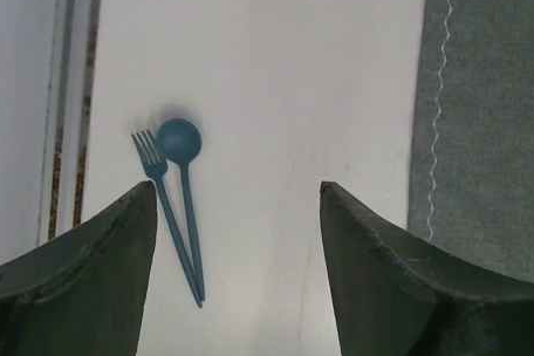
remaining stroke from fingertips to the blue fork @ x=152, y=161	17.9 cm
remaining stroke from fingertips to the stitched grey placemat @ x=512, y=190	14.4 cm
fingertip-to-blue fork @ x=152, y=161 lateral offset	8.3 cm left
